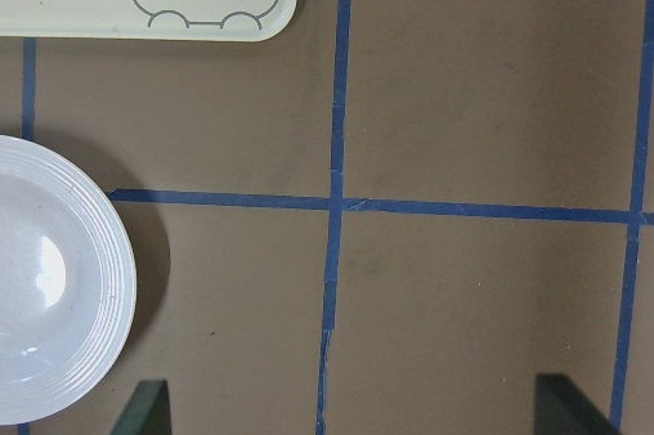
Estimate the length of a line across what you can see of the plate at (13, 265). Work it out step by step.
Actual size ~ 22.2 cm
Opposite edges: (12, 138), (12, 424)
Size in pixels = 424 - 138 = 286 px
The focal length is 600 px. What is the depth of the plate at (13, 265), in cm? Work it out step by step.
Depth = focal length * actual size / size in pixels = 600 * 22.2 / 286 = 46.6 cm
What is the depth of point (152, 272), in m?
0.481
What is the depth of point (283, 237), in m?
0.478
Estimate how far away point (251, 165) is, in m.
0.474
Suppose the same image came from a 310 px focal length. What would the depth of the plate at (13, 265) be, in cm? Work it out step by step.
Depth = focal length * actual size / size in pixels = 310 * 22.2 / 286 = 24.1 cm
